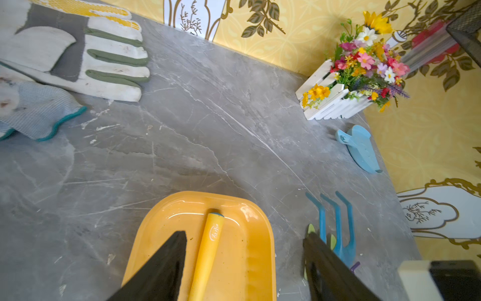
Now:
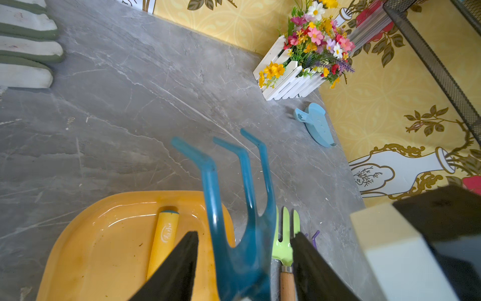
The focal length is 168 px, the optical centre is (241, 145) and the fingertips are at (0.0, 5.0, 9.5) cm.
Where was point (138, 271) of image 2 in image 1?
[188, 262]
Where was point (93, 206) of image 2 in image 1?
[166, 198]
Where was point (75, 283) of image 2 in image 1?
[143, 259]
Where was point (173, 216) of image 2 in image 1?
[220, 218]
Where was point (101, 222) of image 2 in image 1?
[166, 213]
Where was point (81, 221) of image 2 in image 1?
[157, 209]
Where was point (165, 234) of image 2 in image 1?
[213, 233]
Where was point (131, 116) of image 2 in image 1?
[191, 127]
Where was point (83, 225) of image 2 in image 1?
[156, 213]
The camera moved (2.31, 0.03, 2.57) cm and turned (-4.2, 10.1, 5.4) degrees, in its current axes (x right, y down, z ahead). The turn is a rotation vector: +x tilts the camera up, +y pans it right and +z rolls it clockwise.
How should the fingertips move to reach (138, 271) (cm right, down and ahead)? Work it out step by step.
Same point in image 1: (188, 262)
Lens distortion: small
Without the rotation = (188, 262) rotated by (4.2, -10.1, -5.4) degrees = (168, 257)
Shift in x = 168 - 138 = 30 px
Pixels from centre = 168 - 241 = -73 px
Depth = (focal length * move right - pixels from centre * move ahead) / shift = (168 * 2.31 - (-73) * 2.57) / 30 = (388.08 - (-187.61)) / 30 = 575.69 / 30 = 19.2 cm
Right of the camera ~ -11.8 cm
Down from the camera ~ 13.5 cm
From the fingertips = (right, down, depth) - fingertips = (-11.8, 13.5, 19.2) - (0.0, 5.0, 9.5) = (-11.8, 8.5, 9.7) cm
Between the fingers? no
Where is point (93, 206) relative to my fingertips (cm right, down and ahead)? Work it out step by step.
Same point in image 1: (166, 198)
Lens distortion: small
Without the rotation = (166, 198) rotated by (4.2, -10.1, -5.4) degrees = (135, 198)
Shift in x = 135 - 93 = 42 px
Pixels from centre = 135 - 241 = -106 px
Depth = (focal length * move right - pixels from centre * move ahead) / shift = (168 * 2.31 - (-106) * 2.57) / 42 = (388.08 - (-272.42)) / 42 = 660.5 / 42 = 15.7 cm
Right of the camera ~ -13.8 cm
Down from the camera ~ 5.3 cm
From the fingertips = (right, down, depth) - fingertips = (-13.8, 5.3, 15.7) - (0.0, 5.0, 9.5) = (-13.8, 0.3, 6.2) cm
Between the fingers? no
